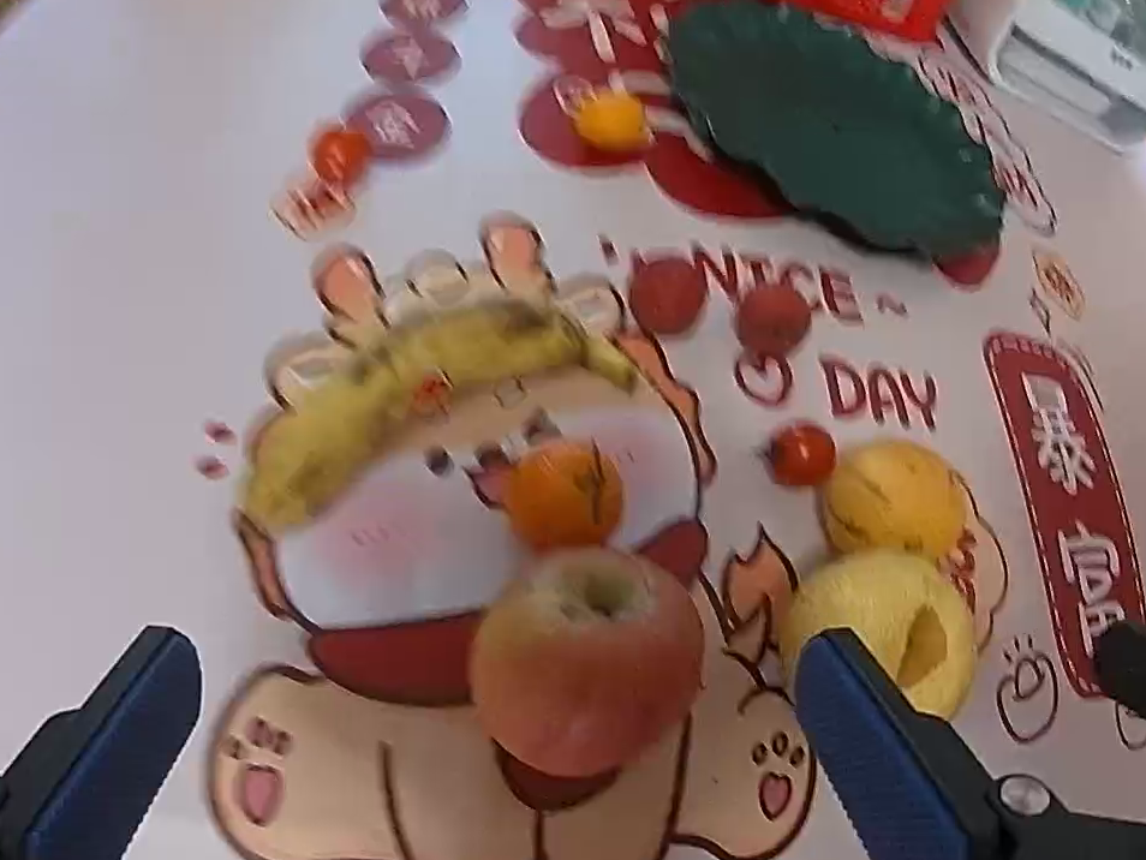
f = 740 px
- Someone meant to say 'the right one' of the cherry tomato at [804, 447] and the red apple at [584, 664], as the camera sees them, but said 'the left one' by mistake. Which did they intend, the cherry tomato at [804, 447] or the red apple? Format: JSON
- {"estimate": "the cherry tomato"}
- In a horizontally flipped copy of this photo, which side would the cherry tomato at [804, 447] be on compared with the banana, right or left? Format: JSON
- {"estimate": "left"}
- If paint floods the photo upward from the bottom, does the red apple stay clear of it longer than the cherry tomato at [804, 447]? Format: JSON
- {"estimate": "no"}
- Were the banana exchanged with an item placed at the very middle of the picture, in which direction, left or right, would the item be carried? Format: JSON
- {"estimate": "left"}
